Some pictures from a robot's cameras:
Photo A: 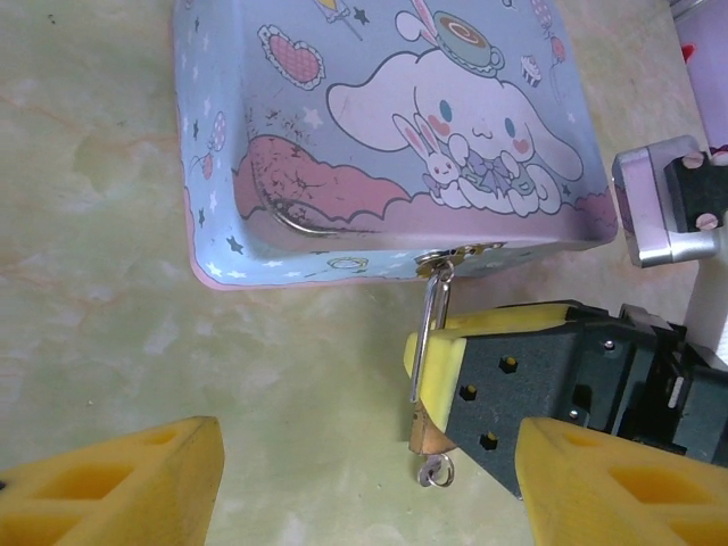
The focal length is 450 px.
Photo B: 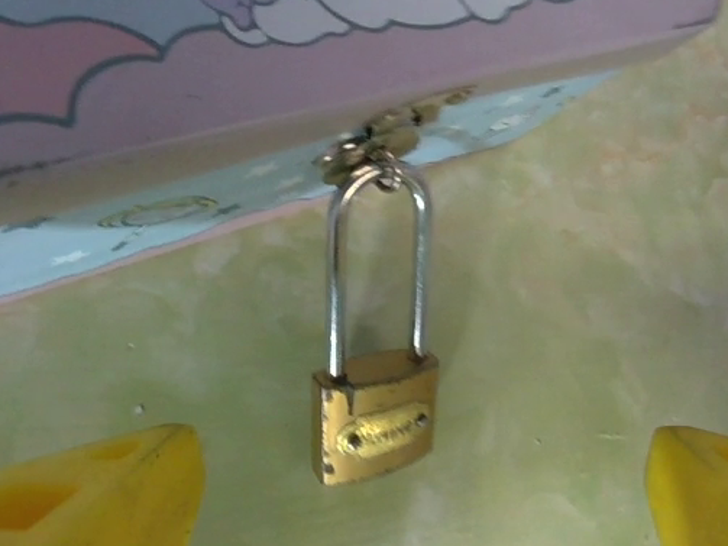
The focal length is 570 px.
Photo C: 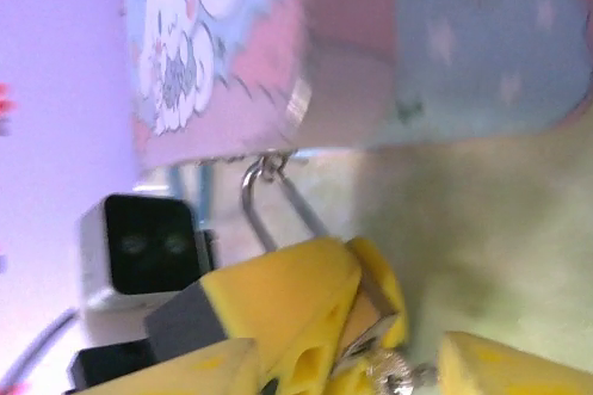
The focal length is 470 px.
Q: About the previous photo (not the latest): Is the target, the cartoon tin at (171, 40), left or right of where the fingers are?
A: left
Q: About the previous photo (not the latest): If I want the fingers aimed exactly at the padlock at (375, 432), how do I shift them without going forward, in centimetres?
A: left: 1.1, then down: 2.7
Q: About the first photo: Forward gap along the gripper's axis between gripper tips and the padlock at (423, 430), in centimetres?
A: 6.6
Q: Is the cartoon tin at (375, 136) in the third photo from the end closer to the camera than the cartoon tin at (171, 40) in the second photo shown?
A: No.
